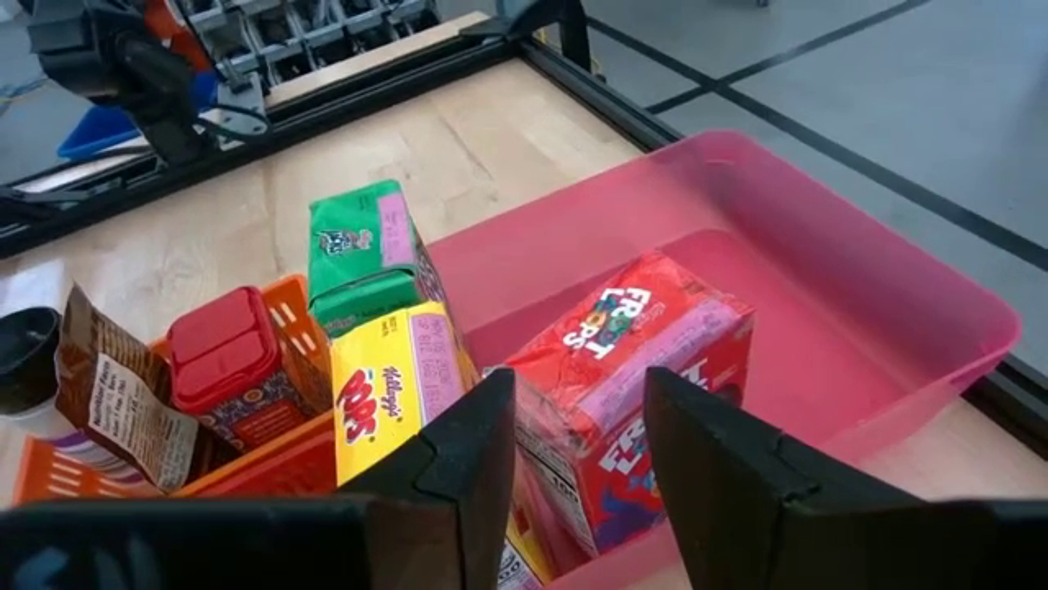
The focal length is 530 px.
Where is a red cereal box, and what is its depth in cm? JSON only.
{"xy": [657, 320], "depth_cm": 15.1}
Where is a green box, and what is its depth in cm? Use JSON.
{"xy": [372, 276], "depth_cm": 19.3}
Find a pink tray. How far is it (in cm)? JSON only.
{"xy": [881, 330], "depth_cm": 26.0}
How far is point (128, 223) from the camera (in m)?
0.511
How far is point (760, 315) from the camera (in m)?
0.294
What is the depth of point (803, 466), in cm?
6.4
